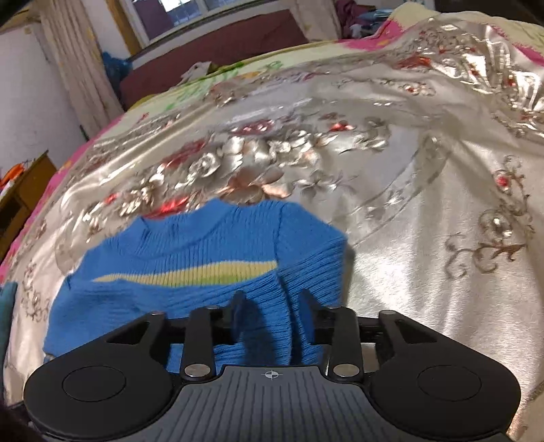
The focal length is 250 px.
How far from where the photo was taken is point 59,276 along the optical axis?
291mm

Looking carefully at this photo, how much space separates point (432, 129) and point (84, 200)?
0.61 m

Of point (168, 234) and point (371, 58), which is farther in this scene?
point (371, 58)

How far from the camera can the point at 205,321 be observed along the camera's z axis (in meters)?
0.08

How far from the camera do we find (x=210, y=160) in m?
0.35

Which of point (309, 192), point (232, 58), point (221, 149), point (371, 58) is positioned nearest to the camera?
point (309, 192)

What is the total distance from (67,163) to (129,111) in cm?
47.4

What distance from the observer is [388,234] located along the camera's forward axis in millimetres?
185

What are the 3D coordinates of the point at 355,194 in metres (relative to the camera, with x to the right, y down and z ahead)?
(0.077, -0.037, 0.225)

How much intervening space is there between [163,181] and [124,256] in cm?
15.3

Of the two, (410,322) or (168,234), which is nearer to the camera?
(410,322)

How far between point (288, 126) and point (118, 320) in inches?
12.85

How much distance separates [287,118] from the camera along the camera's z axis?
37.6 cm

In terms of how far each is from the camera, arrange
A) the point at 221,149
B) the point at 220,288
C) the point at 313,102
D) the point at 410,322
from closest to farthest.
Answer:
the point at 410,322 < the point at 220,288 < the point at 221,149 < the point at 313,102

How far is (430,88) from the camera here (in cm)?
33.3

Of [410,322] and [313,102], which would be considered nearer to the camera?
[410,322]

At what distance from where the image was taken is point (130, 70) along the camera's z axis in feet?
5.39

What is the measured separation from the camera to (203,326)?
3.11 inches

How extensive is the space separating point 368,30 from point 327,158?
1524 mm

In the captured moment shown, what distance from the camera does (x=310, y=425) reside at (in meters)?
0.04

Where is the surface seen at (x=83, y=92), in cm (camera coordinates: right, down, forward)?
(-164.8, -123.2, 148.4)

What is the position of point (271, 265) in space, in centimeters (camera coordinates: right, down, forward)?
(-0.1, 2.3, 19.2)

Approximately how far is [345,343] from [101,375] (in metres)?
0.07
